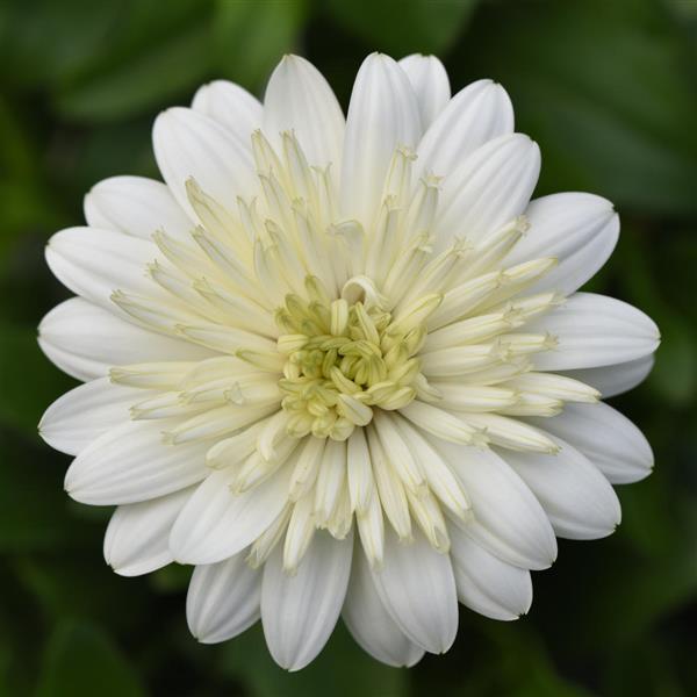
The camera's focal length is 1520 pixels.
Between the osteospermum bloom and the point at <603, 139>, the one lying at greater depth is the point at <603, 139>.
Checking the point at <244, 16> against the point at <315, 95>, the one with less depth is the point at <315, 95>.
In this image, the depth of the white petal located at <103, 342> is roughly 15 cm.
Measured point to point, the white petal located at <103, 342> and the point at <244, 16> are 6 cm apart.
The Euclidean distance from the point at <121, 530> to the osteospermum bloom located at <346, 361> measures 3 cm.
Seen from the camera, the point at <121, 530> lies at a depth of 15 cm.
